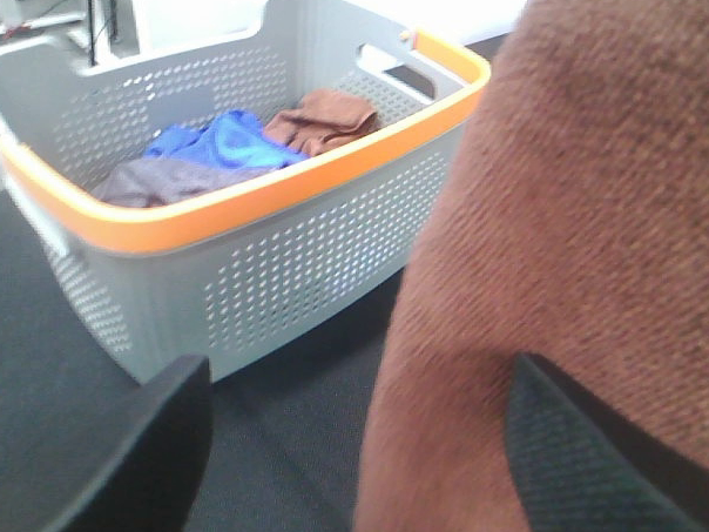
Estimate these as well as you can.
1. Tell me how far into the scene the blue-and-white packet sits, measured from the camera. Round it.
Blue-and-white packet not found
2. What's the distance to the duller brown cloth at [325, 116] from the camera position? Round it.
24 inches
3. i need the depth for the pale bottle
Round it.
Pale bottle not found
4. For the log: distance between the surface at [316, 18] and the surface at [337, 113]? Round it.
4 inches
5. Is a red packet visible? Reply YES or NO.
NO
